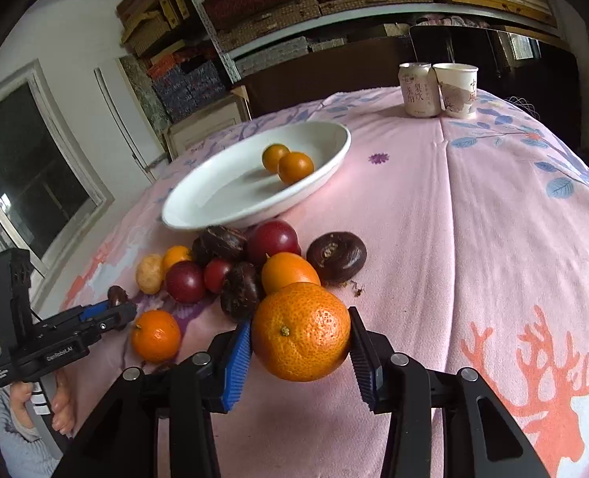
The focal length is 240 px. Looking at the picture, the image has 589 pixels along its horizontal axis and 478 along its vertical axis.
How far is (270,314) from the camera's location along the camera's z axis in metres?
0.096

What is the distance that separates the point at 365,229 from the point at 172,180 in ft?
1.582

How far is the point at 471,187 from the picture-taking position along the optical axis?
17.3 centimetres

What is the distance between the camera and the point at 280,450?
9.1cm

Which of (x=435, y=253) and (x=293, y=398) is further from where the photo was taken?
(x=435, y=253)

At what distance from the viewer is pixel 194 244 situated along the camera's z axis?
0.217 metres

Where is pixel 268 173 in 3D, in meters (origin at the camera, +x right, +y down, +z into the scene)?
(-0.034, -0.087, 0.314)

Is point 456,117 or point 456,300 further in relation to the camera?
point 456,117

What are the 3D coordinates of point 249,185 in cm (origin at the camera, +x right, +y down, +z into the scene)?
(-5.9, -7.1, 31.2)

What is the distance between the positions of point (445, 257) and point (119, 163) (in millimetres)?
1574

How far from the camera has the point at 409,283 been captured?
14.0 centimetres

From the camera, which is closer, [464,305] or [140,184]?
[464,305]

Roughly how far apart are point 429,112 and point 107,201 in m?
1.524

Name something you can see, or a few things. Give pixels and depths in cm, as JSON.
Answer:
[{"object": "paper cup", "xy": [458, 89], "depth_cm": 24.1}, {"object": "large orange", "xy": [302, 330], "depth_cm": 8.9}, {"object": "can", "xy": [417, 89], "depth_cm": 28.6}]

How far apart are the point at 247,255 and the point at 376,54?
1.124 m

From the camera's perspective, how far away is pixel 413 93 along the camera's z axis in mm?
295

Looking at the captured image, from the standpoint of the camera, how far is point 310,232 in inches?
8.36

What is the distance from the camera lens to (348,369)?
0.382 feet
